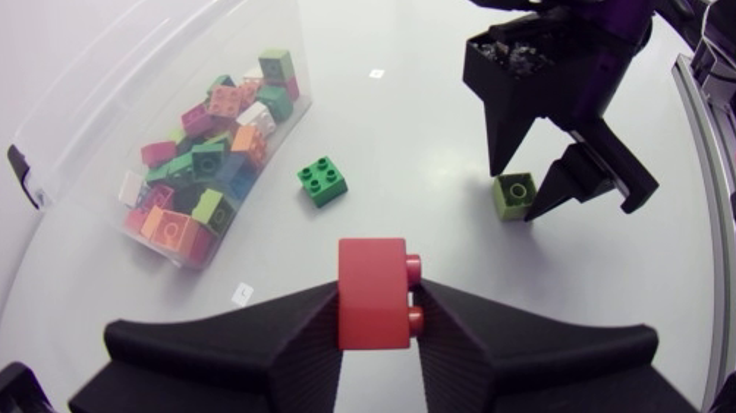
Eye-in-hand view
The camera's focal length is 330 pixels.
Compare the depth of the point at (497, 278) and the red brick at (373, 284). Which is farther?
point at (497, 278)

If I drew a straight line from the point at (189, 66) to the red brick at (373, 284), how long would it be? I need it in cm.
18.1

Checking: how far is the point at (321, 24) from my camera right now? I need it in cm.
46.1

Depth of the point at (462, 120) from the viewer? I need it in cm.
31.6

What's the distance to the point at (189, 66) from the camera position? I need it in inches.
6.9

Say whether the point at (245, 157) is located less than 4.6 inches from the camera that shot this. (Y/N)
N

